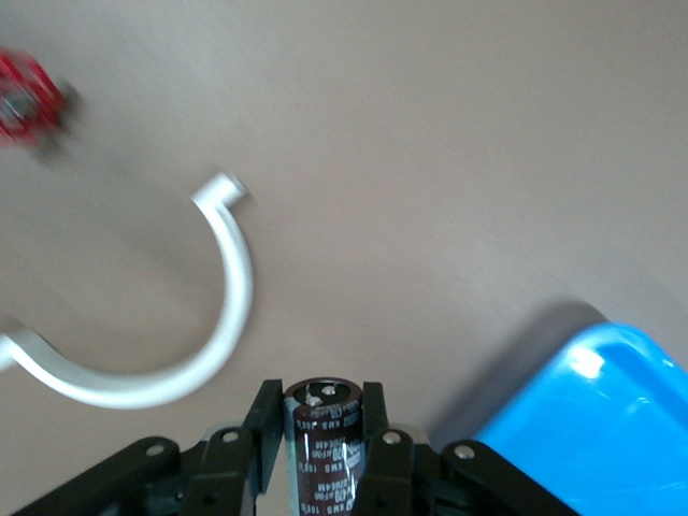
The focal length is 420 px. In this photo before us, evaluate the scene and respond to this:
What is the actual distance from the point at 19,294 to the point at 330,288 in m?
0.21

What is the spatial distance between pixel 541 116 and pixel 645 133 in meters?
0.07

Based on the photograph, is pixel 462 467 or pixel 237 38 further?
pixel 237 38

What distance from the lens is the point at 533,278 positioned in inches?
11.63

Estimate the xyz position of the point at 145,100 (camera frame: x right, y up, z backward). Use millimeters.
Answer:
(-127, 102, -261)

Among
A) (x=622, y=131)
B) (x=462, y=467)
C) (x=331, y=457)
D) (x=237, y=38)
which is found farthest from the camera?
(x=622, y=131)

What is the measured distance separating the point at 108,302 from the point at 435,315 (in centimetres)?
22.7

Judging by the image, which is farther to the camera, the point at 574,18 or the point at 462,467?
the point at 574,18

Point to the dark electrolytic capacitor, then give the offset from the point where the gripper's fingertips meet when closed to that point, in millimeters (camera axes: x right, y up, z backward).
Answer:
(320, 425), offset (2, 10, 30)

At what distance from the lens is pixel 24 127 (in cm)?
24.1

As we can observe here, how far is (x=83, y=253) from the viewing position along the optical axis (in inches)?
10.85

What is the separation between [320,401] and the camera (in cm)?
14.3

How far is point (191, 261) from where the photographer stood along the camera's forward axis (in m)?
0.28

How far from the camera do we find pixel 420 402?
30.8 centimetres

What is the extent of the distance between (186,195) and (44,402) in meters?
0.18

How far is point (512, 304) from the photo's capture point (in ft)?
0.98

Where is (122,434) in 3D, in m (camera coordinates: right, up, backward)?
(-0.164, -0.125, -0.300)

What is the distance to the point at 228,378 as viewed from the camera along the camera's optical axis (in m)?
0.30
